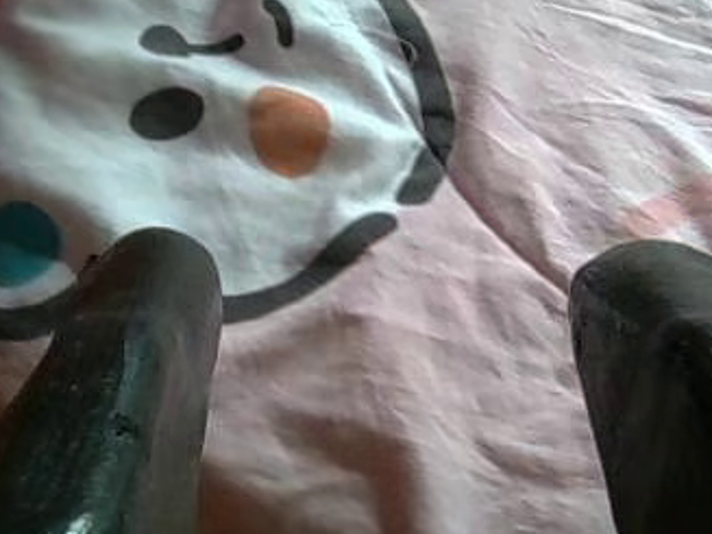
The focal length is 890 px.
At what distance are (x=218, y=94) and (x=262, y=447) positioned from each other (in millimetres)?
108

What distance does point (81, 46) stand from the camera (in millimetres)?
267

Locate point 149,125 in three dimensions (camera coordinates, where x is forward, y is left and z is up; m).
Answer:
(0.258, 0.062, 0.042)

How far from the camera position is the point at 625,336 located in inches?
3.43

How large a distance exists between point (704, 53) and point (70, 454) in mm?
260

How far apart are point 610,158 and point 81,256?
0.151 m

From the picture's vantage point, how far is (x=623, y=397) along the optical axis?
8.8 cm

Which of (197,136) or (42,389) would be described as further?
(197,136)

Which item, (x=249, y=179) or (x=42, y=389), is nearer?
(x=42, y=389)

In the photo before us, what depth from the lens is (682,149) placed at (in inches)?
10.02

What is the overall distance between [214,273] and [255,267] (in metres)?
0.126

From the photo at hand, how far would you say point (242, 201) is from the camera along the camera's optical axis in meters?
0.247

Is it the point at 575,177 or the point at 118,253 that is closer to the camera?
the point at 118,253

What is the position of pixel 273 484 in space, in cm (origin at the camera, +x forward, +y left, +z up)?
(21.4, 2.1, -5.2)

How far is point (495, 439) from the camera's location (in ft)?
0.692

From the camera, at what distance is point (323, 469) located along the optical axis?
213mm

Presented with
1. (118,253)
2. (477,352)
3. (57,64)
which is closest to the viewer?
(118,253)

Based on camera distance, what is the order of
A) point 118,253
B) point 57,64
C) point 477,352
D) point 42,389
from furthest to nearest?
point 57,64, point 477,352, point 118,253, point 42,389

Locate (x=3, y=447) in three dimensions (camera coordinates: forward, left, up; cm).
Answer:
(6.4, 2.6, -1.3)

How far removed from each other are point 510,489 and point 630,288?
0.411ft

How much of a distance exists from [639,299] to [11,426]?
5.8 centimetres

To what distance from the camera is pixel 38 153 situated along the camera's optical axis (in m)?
0.251

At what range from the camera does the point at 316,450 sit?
8.44 inches
